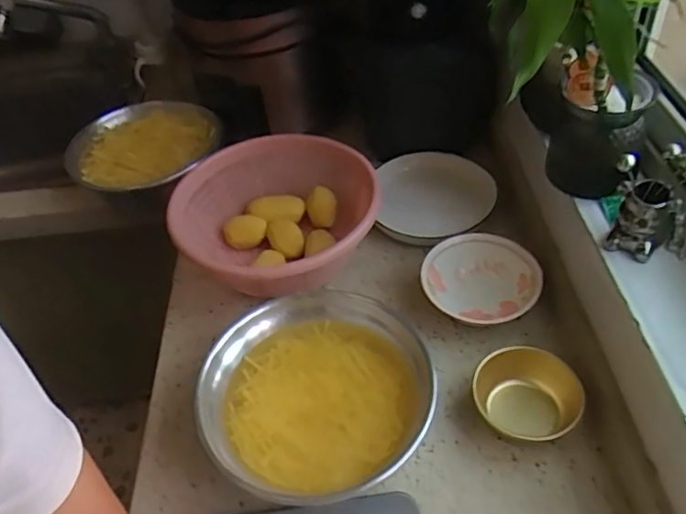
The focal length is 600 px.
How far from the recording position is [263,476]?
0.613 meters

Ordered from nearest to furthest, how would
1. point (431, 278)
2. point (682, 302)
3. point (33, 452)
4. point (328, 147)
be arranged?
point (33, 452) < point (682, 302) < point (431, 278) < point (328, 147)

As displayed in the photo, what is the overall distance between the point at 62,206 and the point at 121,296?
18.1cm

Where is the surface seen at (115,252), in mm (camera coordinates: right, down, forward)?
(-387, -8, 1019)

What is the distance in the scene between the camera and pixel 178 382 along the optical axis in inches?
30.46

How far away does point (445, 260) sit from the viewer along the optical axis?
0.822 metres

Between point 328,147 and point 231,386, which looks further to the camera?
point 328,147

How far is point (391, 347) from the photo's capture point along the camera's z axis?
71.1 centimetres

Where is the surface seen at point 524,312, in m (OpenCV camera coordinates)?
(0.224, 0.069, 0.743)

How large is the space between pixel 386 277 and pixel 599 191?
31.6 centimetres

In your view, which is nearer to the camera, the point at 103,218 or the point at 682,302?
the point at 682,302

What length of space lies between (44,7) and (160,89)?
31.2 centimetres

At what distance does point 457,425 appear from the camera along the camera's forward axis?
0.690 m

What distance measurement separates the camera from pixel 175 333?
0.809m

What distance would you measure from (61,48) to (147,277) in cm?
66.7

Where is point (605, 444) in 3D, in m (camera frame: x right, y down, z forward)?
(0.283, 0.202, 0.646)

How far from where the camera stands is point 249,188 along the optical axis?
93.8cm

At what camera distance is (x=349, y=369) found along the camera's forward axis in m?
0.702

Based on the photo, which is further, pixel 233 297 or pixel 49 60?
pixel 49 60

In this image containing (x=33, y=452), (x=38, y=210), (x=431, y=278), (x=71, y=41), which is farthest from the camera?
(x=71, y=41)

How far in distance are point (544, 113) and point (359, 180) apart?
273 millimetres

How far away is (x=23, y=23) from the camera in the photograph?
1220 millimetres

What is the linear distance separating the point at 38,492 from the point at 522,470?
1.615 ft
